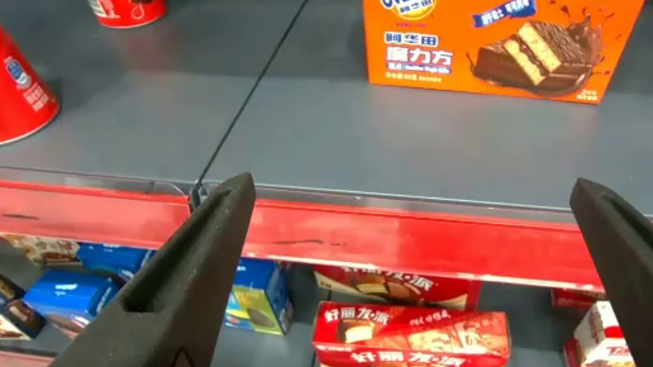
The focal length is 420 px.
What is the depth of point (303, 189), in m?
0.253
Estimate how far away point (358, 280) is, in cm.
59.6
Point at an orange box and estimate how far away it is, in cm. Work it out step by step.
Location: (489, 37)
Edge pixels: (366, 39), (627, 39)
Apparent size = 627 - 366 = 261 px
Physical size ≈ 17.1 cm
Distance from the camera = focal length * physical size / apparent size = 420 * 17.1 / 261 = 27.5 cm
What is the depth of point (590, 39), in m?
0.265
